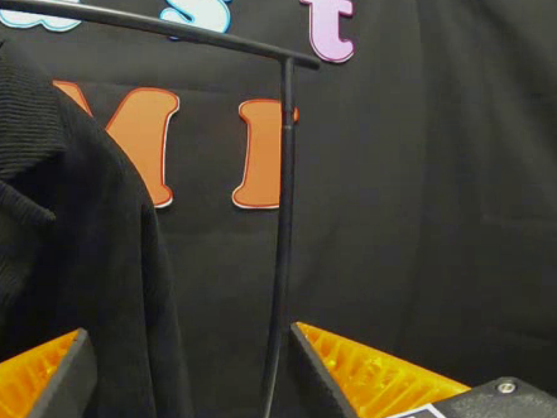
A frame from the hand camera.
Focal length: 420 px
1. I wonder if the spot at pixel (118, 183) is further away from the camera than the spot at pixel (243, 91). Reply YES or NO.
NO
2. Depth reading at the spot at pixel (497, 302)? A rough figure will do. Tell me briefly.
Close to 1127 mm.
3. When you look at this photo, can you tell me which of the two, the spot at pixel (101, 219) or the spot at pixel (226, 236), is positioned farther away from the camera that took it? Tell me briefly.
I think the spot at pixel (226, 236).
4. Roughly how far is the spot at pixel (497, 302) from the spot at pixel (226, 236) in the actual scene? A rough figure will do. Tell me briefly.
My estimate is 895 mm.
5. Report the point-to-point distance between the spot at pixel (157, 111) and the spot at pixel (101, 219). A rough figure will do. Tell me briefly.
Looks like 809 mm.
